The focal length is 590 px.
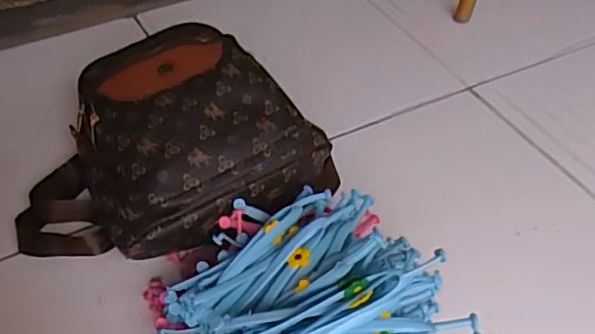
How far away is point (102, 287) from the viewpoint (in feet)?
2.083

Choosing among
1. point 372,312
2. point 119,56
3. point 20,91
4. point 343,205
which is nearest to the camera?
point 372,312

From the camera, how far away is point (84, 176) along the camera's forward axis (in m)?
0.731

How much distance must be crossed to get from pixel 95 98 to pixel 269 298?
313mm

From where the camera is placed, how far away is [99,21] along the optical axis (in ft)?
3.000

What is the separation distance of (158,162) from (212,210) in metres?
0.077

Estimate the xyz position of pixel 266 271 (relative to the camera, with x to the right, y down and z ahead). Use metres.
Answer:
(-0.031, 0.100, 0.556)

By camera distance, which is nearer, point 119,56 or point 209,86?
point 209,86

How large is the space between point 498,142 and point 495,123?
0.095ft

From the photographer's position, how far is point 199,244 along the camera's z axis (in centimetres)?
64.2

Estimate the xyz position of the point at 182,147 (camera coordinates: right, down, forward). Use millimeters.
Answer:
(-121, -20, 603)

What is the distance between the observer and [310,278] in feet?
1.804

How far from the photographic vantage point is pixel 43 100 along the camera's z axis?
87.9 centimetres

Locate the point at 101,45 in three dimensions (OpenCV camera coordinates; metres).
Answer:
(-0.319, -0.199, 0.923)

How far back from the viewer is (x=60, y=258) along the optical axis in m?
0.632

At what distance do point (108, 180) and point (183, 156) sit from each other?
95 mm

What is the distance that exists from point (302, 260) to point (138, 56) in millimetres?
328

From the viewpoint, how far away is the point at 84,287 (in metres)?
0.635

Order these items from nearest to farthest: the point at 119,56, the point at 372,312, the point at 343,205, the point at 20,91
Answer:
1. the point at 372,312
2. the point at 343,205
3. the point at 119,56
4. the point at 20,91

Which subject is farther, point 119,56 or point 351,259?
point 119,56

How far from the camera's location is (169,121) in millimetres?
617

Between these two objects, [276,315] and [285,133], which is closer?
[276,315]

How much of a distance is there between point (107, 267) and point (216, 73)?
25.0 centimetres
